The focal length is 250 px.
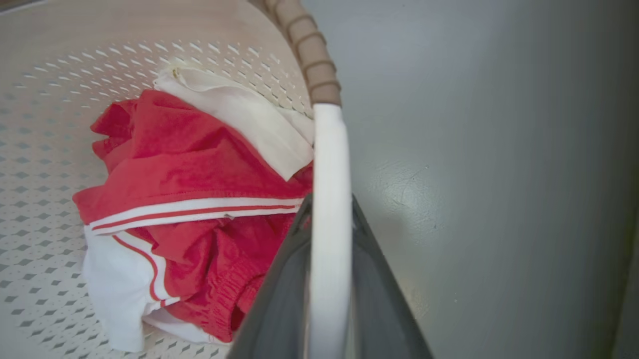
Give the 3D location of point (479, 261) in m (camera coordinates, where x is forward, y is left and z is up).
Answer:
(0.186, -0.124, -0.064)

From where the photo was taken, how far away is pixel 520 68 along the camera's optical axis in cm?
18.8

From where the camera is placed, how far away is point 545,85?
0.601 ft

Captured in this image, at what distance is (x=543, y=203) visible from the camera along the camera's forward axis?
178 millimetres

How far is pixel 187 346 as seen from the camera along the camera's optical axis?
167 mm

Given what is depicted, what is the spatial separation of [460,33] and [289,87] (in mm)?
153

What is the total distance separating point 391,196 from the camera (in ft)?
0.658

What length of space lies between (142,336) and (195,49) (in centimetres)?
19.2

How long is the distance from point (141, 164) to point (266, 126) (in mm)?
85

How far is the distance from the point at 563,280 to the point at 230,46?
0.911 feet

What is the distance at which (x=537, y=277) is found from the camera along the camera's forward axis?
17.6 cm

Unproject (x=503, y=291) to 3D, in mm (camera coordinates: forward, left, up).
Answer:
(181, -140, -86)

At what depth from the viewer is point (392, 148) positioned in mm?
203

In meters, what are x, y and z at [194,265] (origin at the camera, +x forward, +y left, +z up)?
(0.158, 0.081, -0.057)

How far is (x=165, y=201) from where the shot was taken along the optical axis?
147 mm

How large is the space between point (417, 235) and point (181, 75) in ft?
0.680

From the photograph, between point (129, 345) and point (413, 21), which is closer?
point (129, 345)

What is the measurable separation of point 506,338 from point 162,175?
0.886 feet

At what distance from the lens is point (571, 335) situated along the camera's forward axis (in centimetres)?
16.8

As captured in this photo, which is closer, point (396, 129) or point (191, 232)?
point (191, 232)
